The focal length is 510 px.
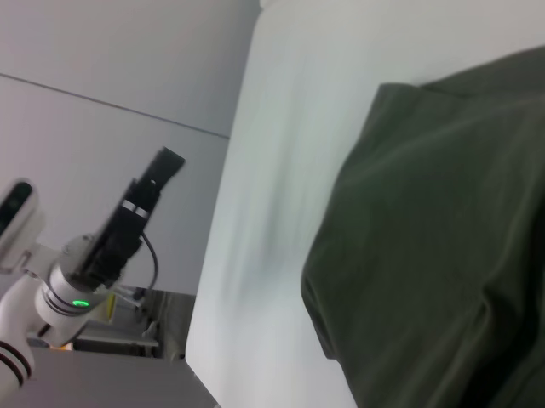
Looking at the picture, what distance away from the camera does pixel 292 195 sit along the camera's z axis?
591mm

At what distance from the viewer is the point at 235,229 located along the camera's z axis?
0.749 metres

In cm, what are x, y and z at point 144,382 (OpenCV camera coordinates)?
(-69.6, 92.4, 272.7)

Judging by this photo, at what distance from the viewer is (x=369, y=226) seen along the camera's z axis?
369 millimetres

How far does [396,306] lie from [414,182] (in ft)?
0.267

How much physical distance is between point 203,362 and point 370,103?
1.506 feet

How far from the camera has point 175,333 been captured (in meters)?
3.405

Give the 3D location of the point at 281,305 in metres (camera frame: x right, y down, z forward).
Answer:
(0.005, 0.106, 0.551)

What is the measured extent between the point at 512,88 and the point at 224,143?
780mm

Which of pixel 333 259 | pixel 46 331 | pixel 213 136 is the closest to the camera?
pixel 333 259

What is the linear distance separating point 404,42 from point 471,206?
204 mm

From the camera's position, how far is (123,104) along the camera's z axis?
3.167 ft

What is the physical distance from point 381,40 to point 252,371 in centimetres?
37.4

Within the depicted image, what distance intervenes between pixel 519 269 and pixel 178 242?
36.06 inches

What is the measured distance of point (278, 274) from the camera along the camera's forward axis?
22.67 inches

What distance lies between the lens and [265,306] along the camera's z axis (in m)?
0.591

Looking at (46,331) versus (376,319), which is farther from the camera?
(46,331)

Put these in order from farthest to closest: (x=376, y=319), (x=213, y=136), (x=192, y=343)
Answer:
(x=213, y=136) > (x=192, y=343) > (x=376, y=319)

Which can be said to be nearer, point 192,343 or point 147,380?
point 192,343

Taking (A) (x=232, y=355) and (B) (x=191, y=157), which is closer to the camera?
(A) (x=232, y=355)

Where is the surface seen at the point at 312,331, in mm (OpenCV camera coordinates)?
(32, 116, 479)

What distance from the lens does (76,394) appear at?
97.58 inches

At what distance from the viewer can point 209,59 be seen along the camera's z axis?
38.47 inches
